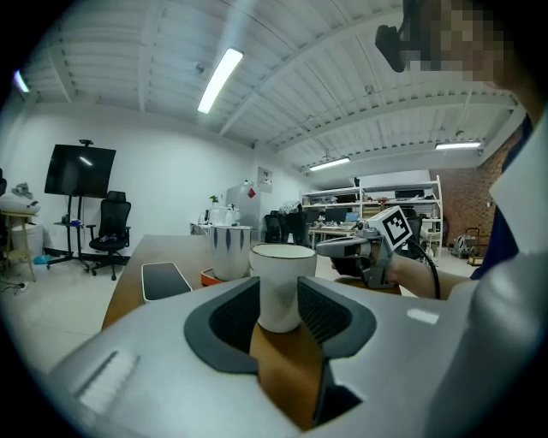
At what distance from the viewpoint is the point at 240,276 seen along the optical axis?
0.215 meters

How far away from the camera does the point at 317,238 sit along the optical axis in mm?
3503

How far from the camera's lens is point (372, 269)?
20.5 cm

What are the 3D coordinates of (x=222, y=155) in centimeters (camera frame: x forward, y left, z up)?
(256.4, 117.5, 133.4)

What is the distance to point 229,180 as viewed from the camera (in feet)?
8.849

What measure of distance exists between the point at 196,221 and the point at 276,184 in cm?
222.2

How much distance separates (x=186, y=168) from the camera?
2.070 metres

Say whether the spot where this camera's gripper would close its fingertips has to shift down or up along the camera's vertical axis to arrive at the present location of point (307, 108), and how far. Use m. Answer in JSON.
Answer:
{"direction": "up", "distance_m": 2.021}

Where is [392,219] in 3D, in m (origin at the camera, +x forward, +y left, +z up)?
(0.195, -0.219, -0.006)

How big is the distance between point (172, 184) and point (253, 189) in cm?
149.4

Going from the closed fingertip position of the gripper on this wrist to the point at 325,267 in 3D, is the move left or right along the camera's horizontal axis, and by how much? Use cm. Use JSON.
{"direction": "right", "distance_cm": 14.2}

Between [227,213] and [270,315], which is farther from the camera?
[227,213]

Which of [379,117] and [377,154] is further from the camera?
[377,154]

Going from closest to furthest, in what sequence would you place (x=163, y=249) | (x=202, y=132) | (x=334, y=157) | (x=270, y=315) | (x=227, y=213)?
(x=270, y=315)
(x=163, y=249)
(x=227, y=213)
(x=202, y=132)
(x=334, y=157)

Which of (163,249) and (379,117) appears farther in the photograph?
(379,117)

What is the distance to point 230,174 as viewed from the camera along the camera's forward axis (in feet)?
8.890

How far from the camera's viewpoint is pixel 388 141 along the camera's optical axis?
2282 mm

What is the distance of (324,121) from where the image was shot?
218.7cm

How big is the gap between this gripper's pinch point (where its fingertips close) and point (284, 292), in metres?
0.024

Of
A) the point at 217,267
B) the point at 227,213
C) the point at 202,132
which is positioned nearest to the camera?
the point at 217,267

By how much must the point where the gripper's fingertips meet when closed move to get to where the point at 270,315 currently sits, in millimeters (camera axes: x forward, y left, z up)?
(13, 14, -57)

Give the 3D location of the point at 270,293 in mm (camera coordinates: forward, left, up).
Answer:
(120, 6, -80)

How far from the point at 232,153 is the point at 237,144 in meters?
0.322

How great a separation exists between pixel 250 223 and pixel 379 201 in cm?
310.2

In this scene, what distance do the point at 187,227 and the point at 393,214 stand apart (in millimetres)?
2670

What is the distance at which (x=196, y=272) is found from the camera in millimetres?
255

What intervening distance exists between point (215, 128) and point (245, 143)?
809 mm
